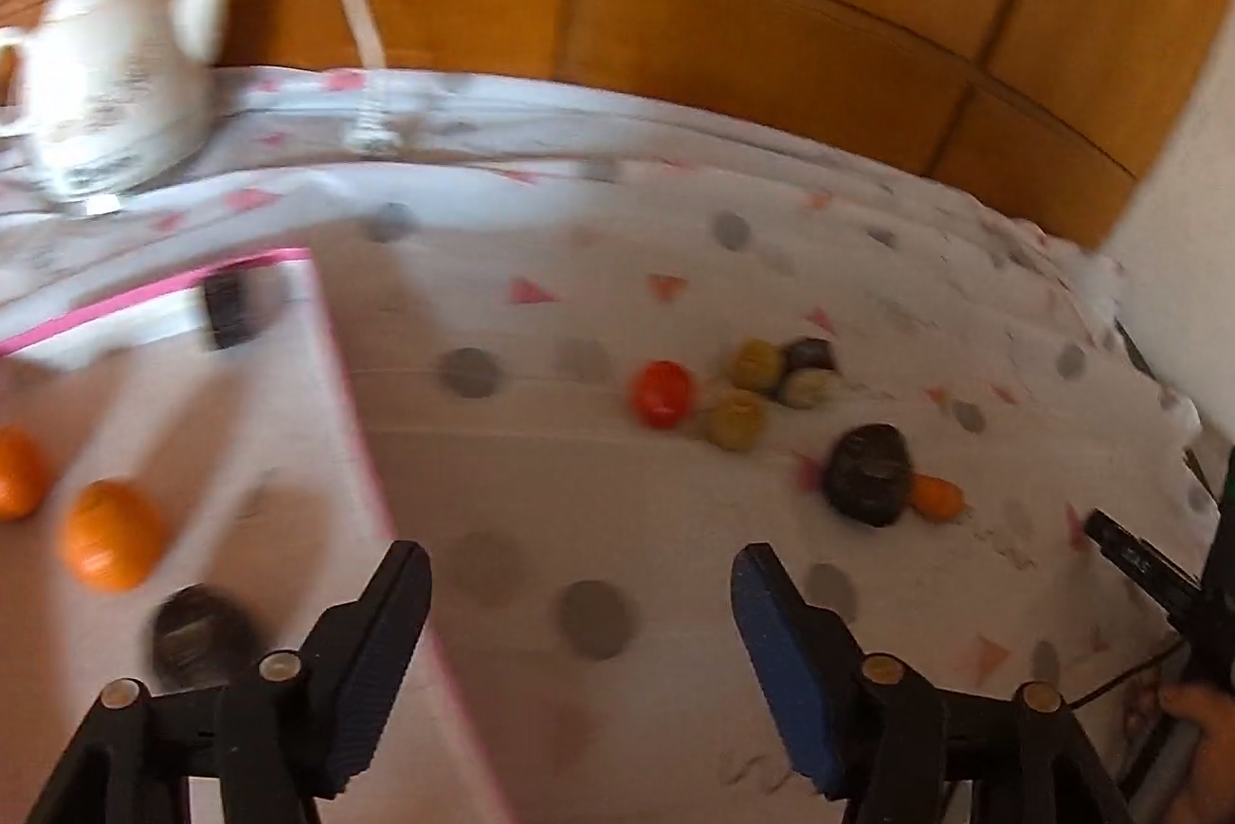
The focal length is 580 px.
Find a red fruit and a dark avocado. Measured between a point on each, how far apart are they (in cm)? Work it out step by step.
Red fruit: at (661, 393), depth ≈ 25.0 cm
Dark avocado: at (869, 474), depth ≈ 24.0 cm
Gap in the image plane ≈ 10.3 cm
Depth gap = 25.0 - 24.0 = 1.0 cm
Straight-line distance = √(gap in the image plane² + depth gap²) = √(10.3² + 1.0²) = 10.3 cm
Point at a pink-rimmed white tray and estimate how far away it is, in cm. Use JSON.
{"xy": [276, 416], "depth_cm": 21.9}
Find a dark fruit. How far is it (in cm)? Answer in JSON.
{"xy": [200, 633], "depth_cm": 13.9}
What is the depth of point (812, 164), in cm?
46.1
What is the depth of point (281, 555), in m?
0.18
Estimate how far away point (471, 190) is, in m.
0.32
